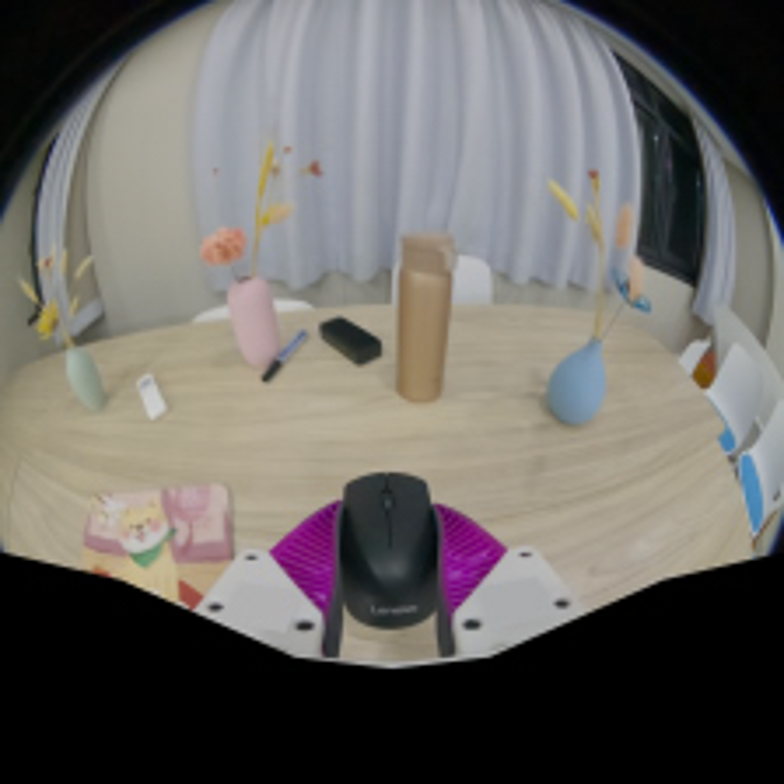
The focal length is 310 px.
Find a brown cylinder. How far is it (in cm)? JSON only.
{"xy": [428, 260], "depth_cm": 29.7}
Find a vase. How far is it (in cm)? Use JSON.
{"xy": [579, 386], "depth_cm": 33.5}
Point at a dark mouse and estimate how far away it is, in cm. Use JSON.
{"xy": [386, 533], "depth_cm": 11.5}
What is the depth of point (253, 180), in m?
0.70
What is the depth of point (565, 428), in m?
0.38
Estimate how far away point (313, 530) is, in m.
0.12
